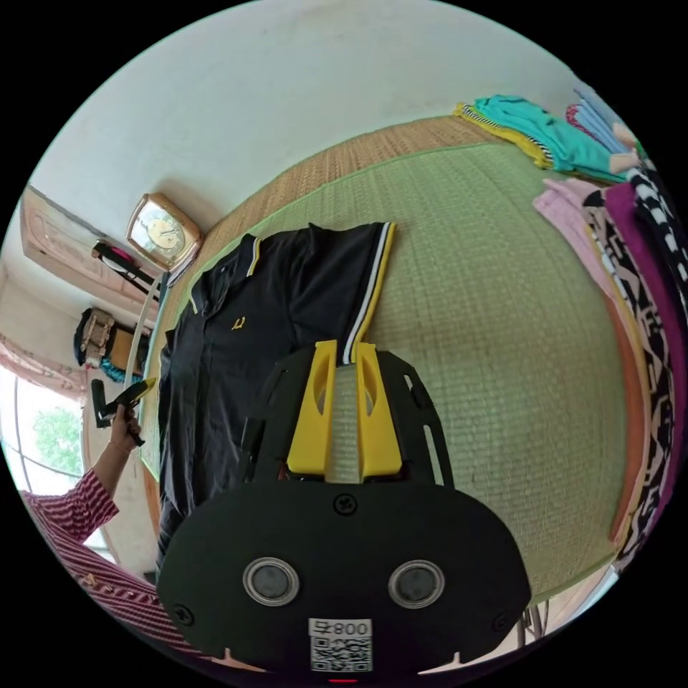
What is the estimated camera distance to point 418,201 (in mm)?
298

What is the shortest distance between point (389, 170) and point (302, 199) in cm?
26.0

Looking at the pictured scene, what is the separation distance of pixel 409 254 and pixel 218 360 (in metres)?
0.45

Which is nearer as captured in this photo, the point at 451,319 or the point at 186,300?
the point at 451,319

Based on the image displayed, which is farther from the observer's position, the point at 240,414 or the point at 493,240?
the point at 240,414

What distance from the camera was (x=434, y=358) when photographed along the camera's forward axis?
0.23 metres

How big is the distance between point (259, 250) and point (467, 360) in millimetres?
523

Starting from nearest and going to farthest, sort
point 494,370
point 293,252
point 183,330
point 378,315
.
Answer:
1. point 494,370
2. point 378,315
3. point 293,252
4. point 183,330

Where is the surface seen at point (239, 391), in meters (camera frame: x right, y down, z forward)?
(-0.214, 0.082, 0.359)

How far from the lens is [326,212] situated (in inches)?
16.10

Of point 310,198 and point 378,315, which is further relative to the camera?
point 310,198

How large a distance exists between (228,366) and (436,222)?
489 mm

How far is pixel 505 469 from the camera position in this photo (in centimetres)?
15.2

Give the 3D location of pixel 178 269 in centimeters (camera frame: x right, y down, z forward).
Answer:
(-103.0, -49.2, 90.4)

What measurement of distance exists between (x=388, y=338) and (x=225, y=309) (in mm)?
430

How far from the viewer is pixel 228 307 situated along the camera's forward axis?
0.45 meters

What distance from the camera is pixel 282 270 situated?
385mm

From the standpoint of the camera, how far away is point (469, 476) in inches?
6.65

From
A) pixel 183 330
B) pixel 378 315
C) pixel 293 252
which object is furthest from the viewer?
pixel 183 330

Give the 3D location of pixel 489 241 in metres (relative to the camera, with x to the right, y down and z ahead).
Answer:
(0.207, -0.158, 0.224)

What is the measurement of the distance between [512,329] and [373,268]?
20.8cm

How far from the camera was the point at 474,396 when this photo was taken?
193 mm

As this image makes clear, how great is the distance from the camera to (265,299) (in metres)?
0.39
